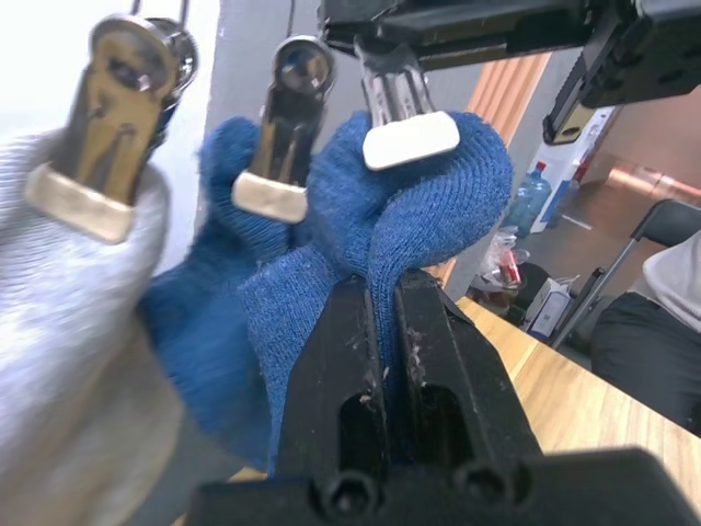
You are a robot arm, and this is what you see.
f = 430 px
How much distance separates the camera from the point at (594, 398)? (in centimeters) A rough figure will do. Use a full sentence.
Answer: The camera sees the point at (594, 398) at a depth of 42 cm.
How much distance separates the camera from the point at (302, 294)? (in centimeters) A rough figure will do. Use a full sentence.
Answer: The camera sees the point at (302, 294) at a depth of 10 cm.
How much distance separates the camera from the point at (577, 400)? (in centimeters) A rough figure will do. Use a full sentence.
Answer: The camera sees the point at (577, 400) at a depth of 40 cm.
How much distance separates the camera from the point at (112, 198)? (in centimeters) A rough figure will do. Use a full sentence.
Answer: The camera sees the point at (112, 198) at a depth of 11 cm.
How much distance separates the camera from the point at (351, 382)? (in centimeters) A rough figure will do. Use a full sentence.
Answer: The camera sees the point at (351, 382) at a depth of 6 cm.
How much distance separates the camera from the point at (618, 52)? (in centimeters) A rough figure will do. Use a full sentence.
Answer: The camera sees the point at (618, 52) at a depth of 10 cm.
